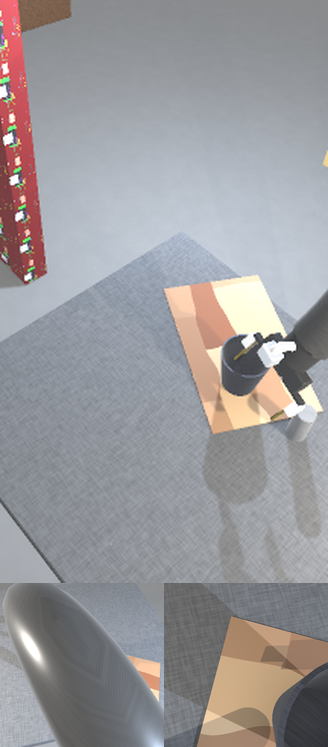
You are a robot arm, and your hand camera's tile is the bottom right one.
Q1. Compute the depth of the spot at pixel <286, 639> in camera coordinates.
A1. 18.1 cm.

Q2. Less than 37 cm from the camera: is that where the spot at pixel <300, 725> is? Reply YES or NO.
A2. YES.

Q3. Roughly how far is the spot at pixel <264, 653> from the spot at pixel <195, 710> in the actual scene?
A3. 8.0 cm.

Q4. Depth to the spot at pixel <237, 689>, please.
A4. 17.3 cm.

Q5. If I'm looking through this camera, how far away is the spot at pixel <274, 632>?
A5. 18.2 cm.

